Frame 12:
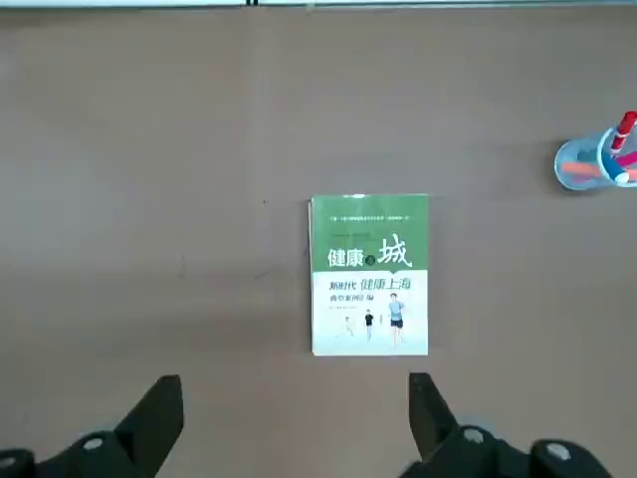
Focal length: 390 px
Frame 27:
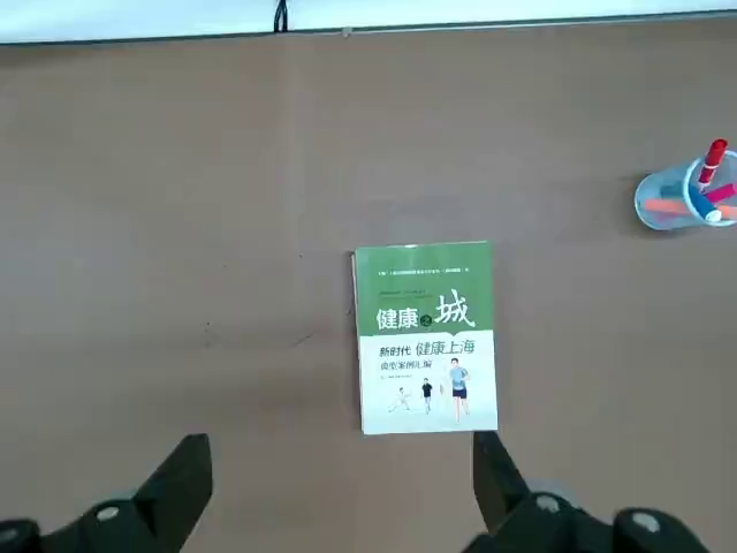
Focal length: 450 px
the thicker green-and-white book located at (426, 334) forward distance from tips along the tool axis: 41.1 cm.
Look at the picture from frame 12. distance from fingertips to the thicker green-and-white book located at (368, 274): 42.9 cm.
